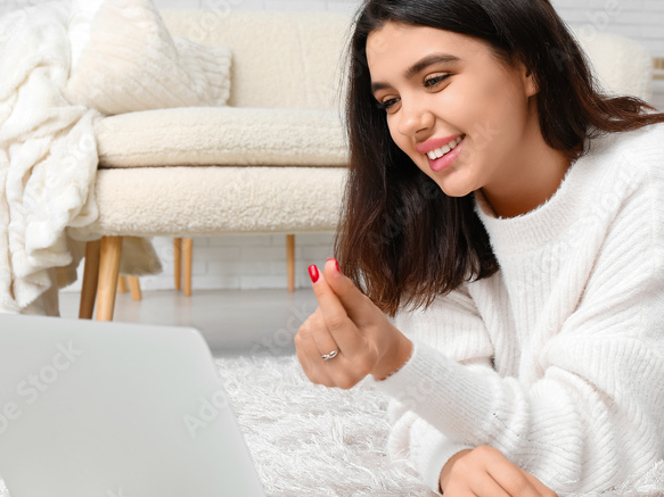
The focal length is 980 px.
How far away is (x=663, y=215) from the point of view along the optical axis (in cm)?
93

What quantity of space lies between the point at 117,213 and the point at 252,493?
1.45 meters

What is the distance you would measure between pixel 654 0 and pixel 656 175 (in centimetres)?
402

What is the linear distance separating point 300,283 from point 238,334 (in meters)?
1.67

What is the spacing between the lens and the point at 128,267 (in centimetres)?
244

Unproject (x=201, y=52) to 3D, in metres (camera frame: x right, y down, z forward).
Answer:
(-0.36, -0.54, 2.71)

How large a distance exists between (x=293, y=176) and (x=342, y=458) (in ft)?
3.21

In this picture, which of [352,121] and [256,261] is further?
[256,261]

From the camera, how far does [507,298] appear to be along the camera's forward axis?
112cm

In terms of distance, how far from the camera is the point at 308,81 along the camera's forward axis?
2.94 m

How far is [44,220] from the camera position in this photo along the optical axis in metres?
1.92

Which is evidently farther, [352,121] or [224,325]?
[224,325]

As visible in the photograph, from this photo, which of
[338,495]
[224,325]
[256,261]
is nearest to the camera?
[338,495]

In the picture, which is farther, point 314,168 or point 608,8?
point 608,8

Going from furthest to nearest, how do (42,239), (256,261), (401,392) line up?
(256,261) → (42,239) → (401,392)

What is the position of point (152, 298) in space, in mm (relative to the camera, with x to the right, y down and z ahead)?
(-665, 185, 3622)

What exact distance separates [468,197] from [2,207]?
121 centimetres

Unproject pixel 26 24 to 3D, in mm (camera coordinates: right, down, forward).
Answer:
(-691, -508, 2200)

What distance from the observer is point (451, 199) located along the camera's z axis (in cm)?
110

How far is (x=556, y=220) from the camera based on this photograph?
3.31 ft

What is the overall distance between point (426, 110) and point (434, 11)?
9cm

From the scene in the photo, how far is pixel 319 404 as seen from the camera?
4.92 ft

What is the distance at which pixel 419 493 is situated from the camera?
995 millimetres
